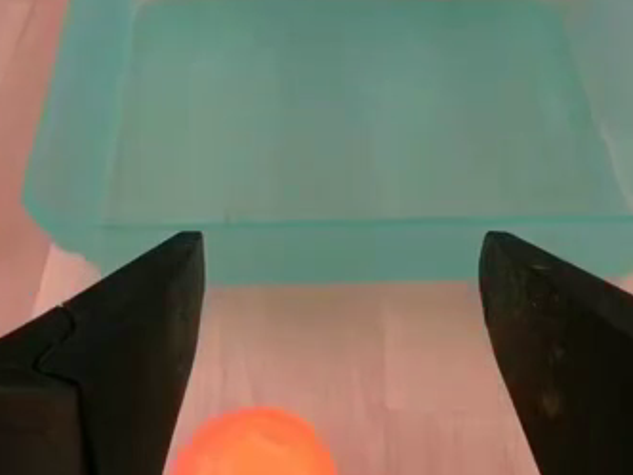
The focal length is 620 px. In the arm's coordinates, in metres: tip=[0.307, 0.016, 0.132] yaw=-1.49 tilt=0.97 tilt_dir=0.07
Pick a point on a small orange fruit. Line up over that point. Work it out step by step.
Small orange fruit: pixel (256, 449)
Going straight down, the gripper lands at: (312, 430)
Offset right in the picture ≈ -0.018 m
Offset up in the picture ≈ -0.013 m
Picture right, in the arm's axes = (cos(yaw), sin(yaw)) = (cos(-1.49), sin(-1.49)) = (0.081, -0.997)
Picture up, in the arm's axes = (-sin(yaw), cos(yaw)) = (0.997, 0.081)
Move = offset right × picture right + offset up × picture up = -0.018 × (0.081, -0.997) + (-0.013) × (0.997, 0.081) = (-0.014, 0.017) m
Goal = tip + move = (0.307, 0.016) + (-0.014, 0.017) = (0.293, 0.033) m
Distance to move = √((-0.014)² + 0.017²) = 0.022 m
Lined up before moving (within 0.02 m)? 0.022 ≥ 0.02, so no
